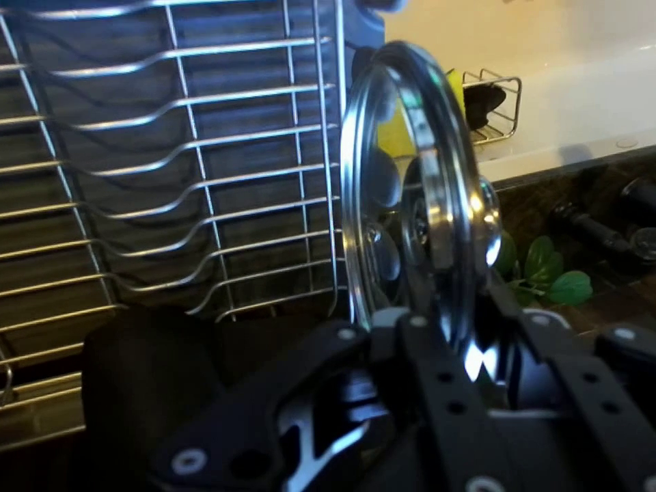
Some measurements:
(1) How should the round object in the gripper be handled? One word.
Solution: Carefully
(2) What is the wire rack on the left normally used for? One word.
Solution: Drying
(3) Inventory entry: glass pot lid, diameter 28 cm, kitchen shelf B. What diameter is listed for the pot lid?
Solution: The listed diameter is 28 cm.
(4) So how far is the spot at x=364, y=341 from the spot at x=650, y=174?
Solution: 0.602 metres
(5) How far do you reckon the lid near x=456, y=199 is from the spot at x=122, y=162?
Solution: 0.293 metres
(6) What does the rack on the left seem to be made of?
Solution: It seems to be made of metal wire.
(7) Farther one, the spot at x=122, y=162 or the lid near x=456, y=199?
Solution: the spot at x=122, y=162
